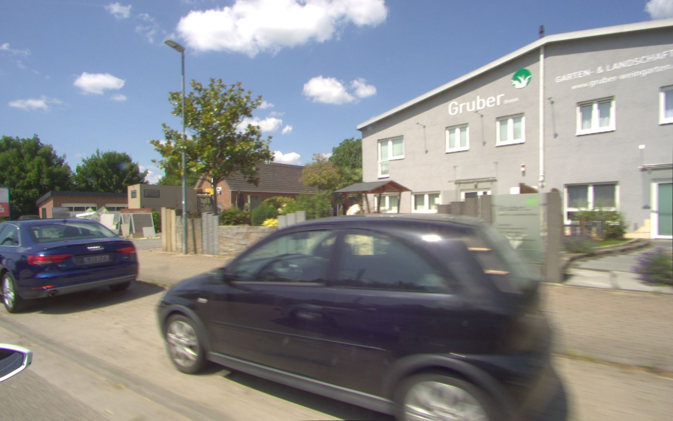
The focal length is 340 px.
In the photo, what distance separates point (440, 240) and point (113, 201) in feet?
127

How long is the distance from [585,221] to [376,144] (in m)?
11.8

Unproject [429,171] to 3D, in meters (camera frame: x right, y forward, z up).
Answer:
(4.88, 18.18, 2.32)

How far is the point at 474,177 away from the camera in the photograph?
1659 cm

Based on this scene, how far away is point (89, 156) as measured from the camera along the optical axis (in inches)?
1642

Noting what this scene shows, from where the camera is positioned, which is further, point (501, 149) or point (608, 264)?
point (501, 149)

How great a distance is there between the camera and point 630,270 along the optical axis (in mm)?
7030

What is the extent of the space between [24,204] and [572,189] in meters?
46.6

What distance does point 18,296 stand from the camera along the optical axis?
5.34 metres

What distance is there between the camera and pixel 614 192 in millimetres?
13219

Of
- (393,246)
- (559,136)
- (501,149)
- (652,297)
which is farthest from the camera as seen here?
(501,149)

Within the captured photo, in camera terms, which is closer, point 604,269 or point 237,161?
point 604,269

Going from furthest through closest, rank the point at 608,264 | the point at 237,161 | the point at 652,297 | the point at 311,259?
1. the point at 237,161
2. the point at 608,264
3. the point at 652,297
4. the point at 311,259

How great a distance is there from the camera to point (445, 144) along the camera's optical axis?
689 inches

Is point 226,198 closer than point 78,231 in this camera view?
No

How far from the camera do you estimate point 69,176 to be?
38.1 m

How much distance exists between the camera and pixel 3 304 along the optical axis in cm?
595

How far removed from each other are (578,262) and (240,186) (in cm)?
2769

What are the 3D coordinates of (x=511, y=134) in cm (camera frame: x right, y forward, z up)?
(789, 1550, 355)

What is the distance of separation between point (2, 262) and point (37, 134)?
42.6 meters

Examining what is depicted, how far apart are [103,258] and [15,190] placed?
39883mm

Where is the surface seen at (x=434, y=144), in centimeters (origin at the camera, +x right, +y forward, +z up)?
(506, 1795, 362)

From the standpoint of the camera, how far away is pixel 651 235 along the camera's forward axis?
40.3 ft
